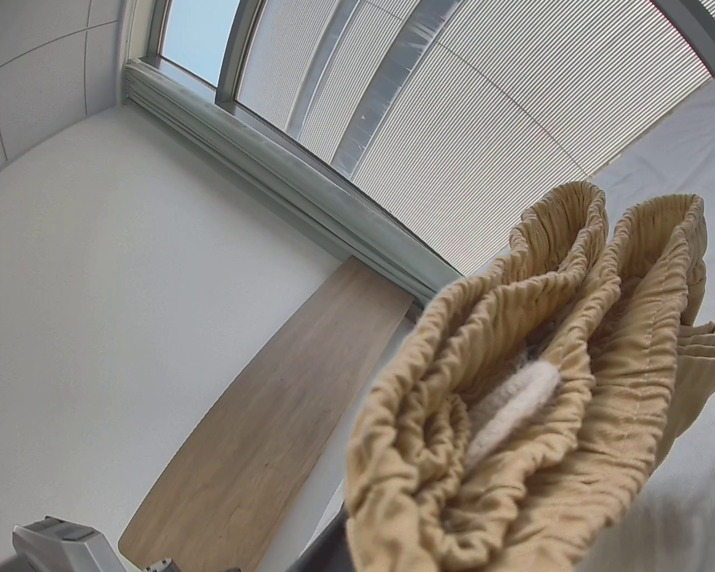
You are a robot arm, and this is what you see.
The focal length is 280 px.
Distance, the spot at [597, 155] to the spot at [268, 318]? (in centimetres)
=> Best guess: 140.4 cm.
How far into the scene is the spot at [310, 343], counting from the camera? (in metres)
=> About 1.118 m from the camera.
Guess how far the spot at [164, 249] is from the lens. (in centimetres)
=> The spot at [164, 249] sits about 118.5 cm away.
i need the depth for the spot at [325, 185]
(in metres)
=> About 1.289 m.
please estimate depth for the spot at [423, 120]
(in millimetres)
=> The depth is 1041 mm.
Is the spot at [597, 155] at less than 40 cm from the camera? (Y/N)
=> N
